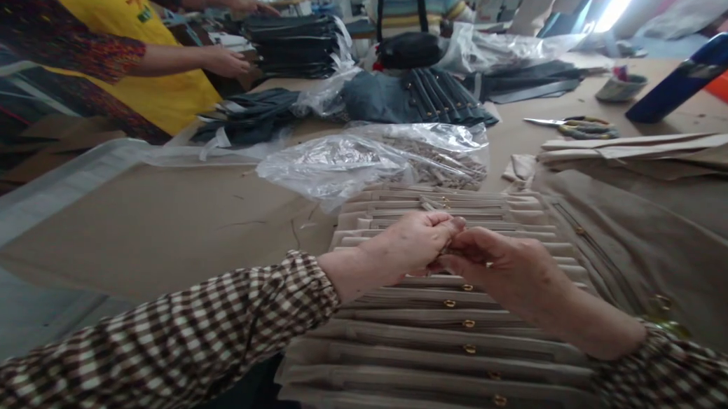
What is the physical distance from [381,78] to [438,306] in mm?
714

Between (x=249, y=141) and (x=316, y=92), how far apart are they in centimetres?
23.7

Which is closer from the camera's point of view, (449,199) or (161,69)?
(449,199)

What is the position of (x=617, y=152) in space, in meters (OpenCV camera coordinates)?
(0.378, -0.103, 0.283)

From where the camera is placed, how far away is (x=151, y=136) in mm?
807

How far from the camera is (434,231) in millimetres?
199

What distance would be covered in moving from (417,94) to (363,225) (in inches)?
19.21

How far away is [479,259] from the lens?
221 mm

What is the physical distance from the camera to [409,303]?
252 millimetres

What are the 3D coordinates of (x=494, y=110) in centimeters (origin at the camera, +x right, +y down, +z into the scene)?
(35.5, -34.2, 55.2)

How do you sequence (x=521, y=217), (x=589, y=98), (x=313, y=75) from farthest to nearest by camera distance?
(x=313, y=75)
(x=589, y=98)
(x=521, y=217)

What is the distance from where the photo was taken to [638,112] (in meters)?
0.420

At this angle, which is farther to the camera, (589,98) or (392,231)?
(589,98)

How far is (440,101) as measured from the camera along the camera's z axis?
50.9 centimetres

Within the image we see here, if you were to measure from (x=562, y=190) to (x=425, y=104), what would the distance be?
395mm

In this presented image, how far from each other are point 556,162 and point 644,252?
8.79 inches

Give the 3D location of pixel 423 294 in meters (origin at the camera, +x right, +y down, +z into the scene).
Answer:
(0.071, 0.140, 0.255)

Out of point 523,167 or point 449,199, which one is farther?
point 523,167

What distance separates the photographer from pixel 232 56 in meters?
0.669

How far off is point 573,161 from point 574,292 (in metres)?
0.337

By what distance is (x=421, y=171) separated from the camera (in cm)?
41.0

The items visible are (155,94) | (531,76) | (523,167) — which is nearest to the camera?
(523,167)

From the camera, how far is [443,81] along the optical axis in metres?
0.553
